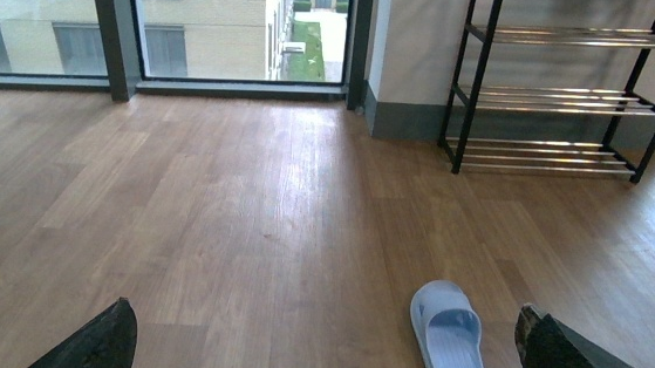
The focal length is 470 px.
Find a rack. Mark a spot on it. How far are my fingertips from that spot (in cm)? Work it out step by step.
Where the fingertips would meet: at (320, 315), depth ≈ 10.2 cm
Rack: at (614, 104), depth ≈ 135.6 cm
Ahead = object depth - fingertip depth = 135.6 - 10.2 = 125.4 cm
Right of the fingertips ≈ 97.2 cm
Down from the fingertips ≈ -35.0 cm
Total distance = √(ahead² + right² + down²) = √(125.4² + 97.2² + (-35.0)²) = 162.5 cm
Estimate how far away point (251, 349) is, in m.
0.733
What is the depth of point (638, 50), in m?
1.324
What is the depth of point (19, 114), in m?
1.616
